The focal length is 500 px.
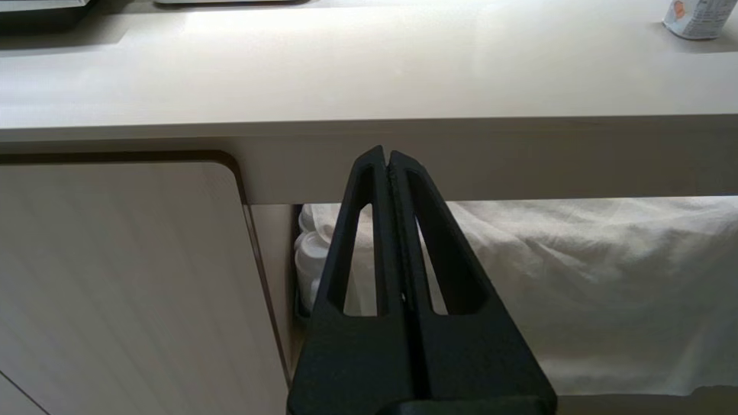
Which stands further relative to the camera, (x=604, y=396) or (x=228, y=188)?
(x=604, y=396)

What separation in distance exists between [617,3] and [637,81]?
16.5 cm

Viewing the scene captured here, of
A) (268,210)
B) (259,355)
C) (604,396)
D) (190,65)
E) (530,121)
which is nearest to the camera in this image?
(530,121)

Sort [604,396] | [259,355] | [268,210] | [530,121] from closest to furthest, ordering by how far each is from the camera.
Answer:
[530,121], [268,210], [259,355], [604,396]

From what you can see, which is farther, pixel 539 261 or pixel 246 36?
pixel 539 261

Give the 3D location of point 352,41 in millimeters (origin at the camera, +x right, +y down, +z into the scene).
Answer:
(-16, -166, 488)

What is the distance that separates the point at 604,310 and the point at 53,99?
75.5 centimetres

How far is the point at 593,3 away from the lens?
1.803 ft

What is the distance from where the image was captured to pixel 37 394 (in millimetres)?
748

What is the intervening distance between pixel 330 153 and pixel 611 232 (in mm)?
502

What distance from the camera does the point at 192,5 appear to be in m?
0.547

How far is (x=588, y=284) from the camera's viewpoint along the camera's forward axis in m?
0.744

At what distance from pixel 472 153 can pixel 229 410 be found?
61.0 centimetres

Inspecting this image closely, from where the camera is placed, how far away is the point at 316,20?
1.699ft

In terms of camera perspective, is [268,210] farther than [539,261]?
No

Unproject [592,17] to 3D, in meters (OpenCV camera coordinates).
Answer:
(0.235, -0.201, 0.525)

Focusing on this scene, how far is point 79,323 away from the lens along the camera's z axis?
594mm

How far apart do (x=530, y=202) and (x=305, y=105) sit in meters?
0.465

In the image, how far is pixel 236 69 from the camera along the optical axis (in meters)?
0.450

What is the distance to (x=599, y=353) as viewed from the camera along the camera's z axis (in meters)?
0.782

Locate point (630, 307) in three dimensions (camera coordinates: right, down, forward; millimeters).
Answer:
(386, 148, 758)

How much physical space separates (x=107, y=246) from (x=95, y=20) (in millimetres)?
251

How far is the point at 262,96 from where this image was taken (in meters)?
0.419
